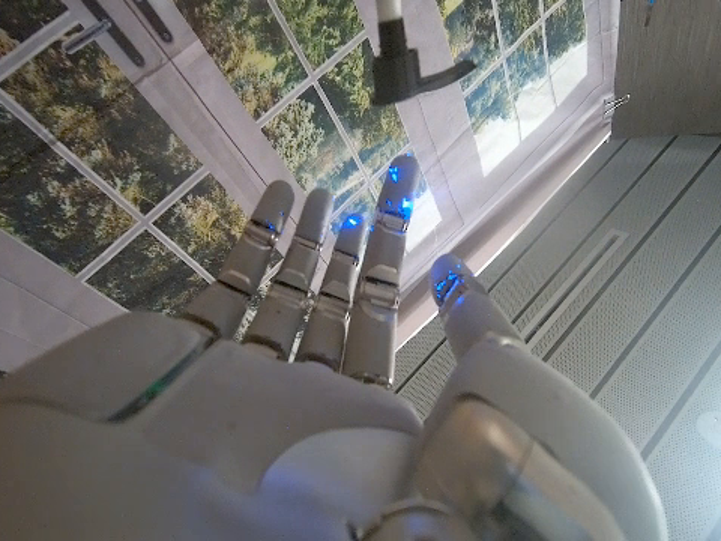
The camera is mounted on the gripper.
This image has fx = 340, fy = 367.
Say the depth of the spot at pixel [248, 163]. Report lengths in metres.
Answer:
0.543
Would you say the spot at pixel [21, 308] sits under 0.2 m away from the camera?
Answer:
no
what is distance of the spot at pixel [715, 278] to the camera
Report lengths in metres.
Answer:
1.218
Is the spot at pixel [618, 197] in excess of 0.7 m from the lens?
Answer:
yes
